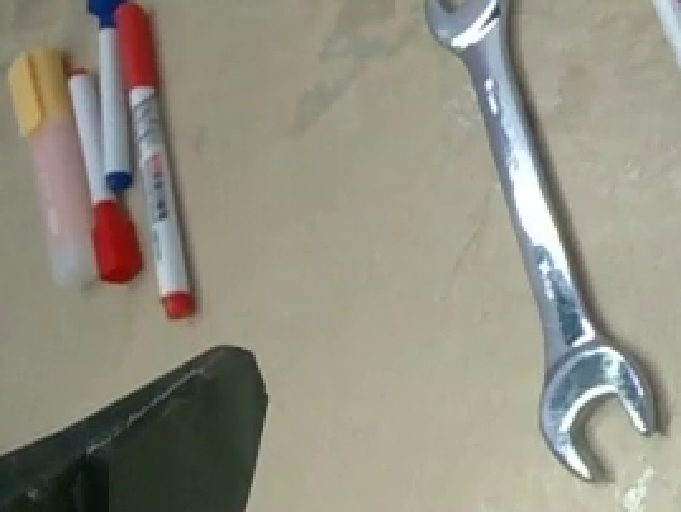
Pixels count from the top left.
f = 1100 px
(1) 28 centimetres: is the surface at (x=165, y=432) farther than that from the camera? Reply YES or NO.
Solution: NO.
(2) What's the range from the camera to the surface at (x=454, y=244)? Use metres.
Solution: 0.344 metres.
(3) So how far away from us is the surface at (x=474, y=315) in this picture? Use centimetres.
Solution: 33.4 centimetres.
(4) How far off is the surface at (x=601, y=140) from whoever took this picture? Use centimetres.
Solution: 31.0 centimetres.
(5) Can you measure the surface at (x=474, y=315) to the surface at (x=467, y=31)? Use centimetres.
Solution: 9.0 centimetres.
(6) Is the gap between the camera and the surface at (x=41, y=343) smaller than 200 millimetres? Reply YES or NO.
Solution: NO.
